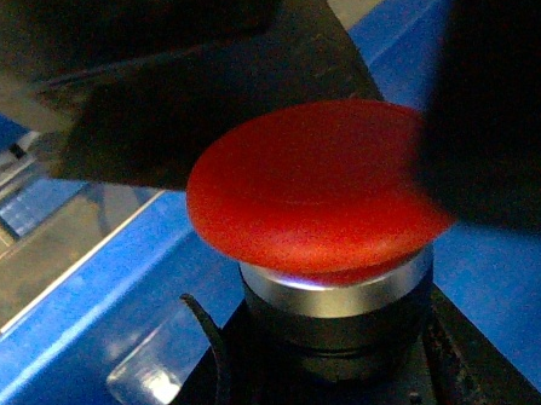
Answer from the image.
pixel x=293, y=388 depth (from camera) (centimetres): 8
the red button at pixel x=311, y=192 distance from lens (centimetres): 6
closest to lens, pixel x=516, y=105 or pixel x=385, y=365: pixel x=516, y=105
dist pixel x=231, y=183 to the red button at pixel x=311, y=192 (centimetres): 1
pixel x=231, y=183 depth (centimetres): 7
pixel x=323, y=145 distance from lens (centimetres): 7
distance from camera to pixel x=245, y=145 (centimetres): 7
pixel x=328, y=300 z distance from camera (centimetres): 7
